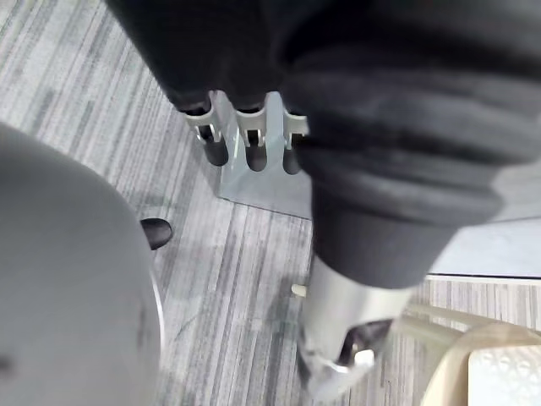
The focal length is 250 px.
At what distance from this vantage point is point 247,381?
1.899 ft

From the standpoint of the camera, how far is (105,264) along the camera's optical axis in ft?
0.454

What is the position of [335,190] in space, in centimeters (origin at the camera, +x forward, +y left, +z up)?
(6.4, -1.4, 0.5)

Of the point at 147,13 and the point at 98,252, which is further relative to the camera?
the point at 98,252

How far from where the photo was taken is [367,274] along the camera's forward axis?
0.072 m

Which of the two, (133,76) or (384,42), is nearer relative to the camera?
(384,42)

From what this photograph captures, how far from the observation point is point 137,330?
0.147 meters

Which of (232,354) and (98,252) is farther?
(232,354)

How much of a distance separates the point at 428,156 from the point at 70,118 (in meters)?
0.658

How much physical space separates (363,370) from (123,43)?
739 mm

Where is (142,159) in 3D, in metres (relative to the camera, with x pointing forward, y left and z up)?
(0.551, 0.289, 0.111)

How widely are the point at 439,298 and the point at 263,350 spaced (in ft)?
1.965

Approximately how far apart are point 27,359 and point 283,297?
0.570 meters

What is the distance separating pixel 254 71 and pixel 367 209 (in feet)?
0.162

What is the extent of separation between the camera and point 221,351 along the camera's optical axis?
567mm

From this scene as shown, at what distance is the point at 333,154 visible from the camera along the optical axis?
2.40 inches

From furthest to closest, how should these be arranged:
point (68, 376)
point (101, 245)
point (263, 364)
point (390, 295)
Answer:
point (263, 364)
point (101, 245)
point (68, 376)
point (390, 295)

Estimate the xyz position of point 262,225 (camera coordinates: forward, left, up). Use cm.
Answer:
(64.5, 3.7, -3.6)

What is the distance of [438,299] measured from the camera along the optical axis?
823mm

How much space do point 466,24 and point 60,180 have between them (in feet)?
0.617

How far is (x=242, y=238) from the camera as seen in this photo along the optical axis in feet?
2.036

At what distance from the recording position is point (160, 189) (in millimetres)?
559

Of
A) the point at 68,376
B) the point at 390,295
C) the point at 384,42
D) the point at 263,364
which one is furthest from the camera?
the point at 263,364
